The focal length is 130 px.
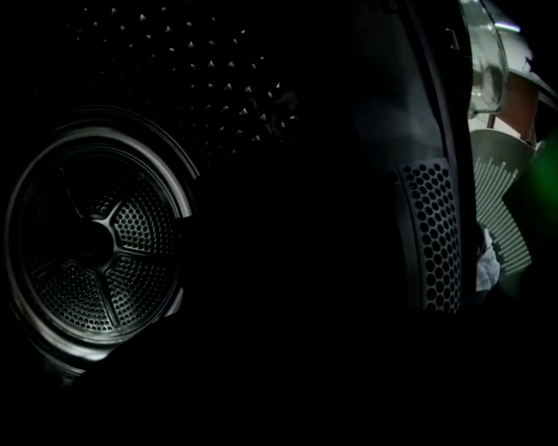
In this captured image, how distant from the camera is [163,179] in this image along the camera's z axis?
0.834ft

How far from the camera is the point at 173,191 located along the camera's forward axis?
0.275 meters

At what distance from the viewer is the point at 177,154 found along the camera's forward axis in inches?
10.26

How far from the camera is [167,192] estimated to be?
0.890 ft

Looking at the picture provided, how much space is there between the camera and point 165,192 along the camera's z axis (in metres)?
0.269

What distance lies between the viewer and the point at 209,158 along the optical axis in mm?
269

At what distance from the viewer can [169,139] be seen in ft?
0.782
